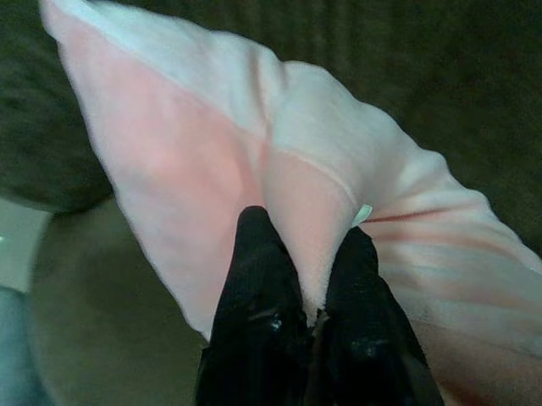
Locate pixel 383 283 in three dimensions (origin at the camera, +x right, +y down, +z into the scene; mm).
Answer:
(21, 16, 62)

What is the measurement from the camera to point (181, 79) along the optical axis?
128mm

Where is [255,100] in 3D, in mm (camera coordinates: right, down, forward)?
(-5, -34, 119)

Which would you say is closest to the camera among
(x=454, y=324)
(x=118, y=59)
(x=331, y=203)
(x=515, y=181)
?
(x=331, y=203)

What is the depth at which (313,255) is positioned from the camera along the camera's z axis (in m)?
0.064

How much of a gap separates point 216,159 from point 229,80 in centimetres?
2.9

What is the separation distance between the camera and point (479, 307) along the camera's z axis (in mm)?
93

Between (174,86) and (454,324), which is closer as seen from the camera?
(454,324)

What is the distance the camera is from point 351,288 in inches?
2.38

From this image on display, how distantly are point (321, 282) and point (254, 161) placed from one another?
58 millimetres

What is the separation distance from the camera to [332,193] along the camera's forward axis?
7.0 centimetres

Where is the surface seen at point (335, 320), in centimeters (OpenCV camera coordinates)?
(1.1, 2.1, 5.8)

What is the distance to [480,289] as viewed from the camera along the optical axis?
0.324ft

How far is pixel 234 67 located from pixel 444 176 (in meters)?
0.090

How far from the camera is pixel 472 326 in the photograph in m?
0.089

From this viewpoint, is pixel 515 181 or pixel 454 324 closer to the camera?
pixel 454 324

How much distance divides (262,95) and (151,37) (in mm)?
52

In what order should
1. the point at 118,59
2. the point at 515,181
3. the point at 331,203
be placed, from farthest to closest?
1. the point at 515,181
2. the point at 118,59
3. the point at 331,203

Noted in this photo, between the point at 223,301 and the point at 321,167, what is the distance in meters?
0.035

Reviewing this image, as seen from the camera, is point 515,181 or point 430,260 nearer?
point 430,260

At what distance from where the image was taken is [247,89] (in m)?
0.121

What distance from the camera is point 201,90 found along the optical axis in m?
0.126

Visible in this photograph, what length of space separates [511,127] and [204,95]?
0.251 meters
